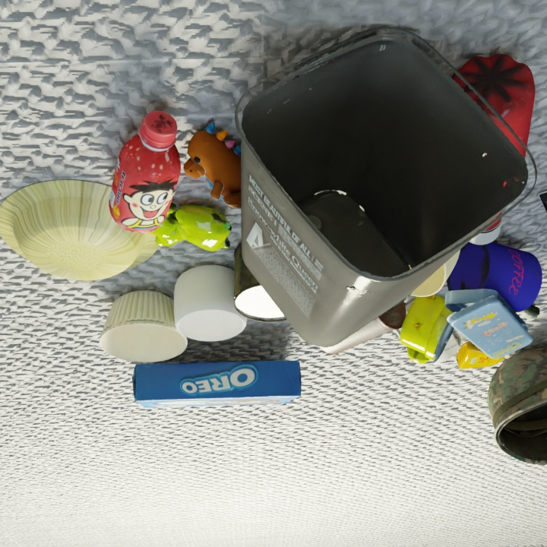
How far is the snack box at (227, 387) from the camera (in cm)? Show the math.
Endpoints: (132, 384), (301, 381)
True size ≈ 25.9 cm
Apparent size = sqrt((301 - 132)^2 + (384 - 381)^2) = 169 px
Focal length ≈ 700 px
Depth = focal length * true size / apparent size = 700 * 25.9 / 169 = 107.3 cm
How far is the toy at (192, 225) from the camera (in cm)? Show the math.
Endpoints: (152, 232), (228, 239)
True size ≈ 8.6 cm
Apparent size = sqrt((228 - 152)^2 + (239 - 232)^2) = 76 px
Depth = focal length * true size / apparent size = 700 * 8.6 / 76 = 79.2 cm
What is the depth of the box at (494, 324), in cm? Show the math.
Endpoints: (449, 290), (508, 355)
True size ≈ 10.8 cm
Apparent size = sqrt((508 - 449)^2 + (355 - 290)^2) = 88 px
Depth = focal length * true size / apparent size = 700 * 10.8 / 88 = 85.9 cm
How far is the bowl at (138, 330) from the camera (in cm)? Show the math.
Endpoints: (99, 340), (187, 340)
True size ≈ 11.9 cm
Apparent size = 187 - 99 = 88 px
Depth = focal length * true size / apparent size = 700 * 11.9 / 88 = 94.7 cm
